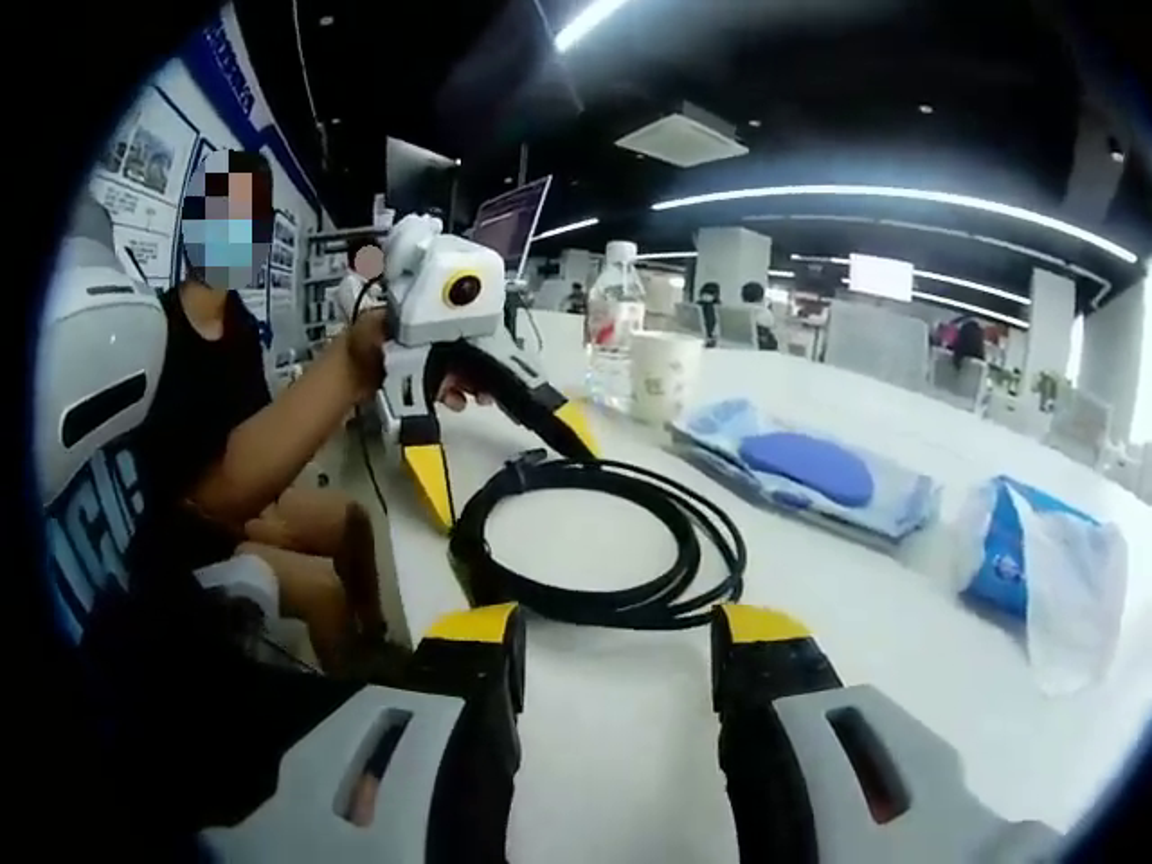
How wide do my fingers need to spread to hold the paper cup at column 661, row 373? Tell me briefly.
The paper cup at column 661, row 373: about 5.9 cm.
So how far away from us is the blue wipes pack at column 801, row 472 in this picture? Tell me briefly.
Looks like 24.5 cm.
